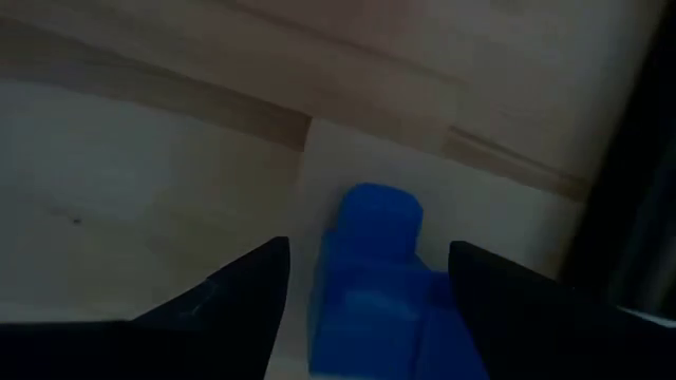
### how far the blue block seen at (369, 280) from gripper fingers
About 1.1 centimeters straight-line.

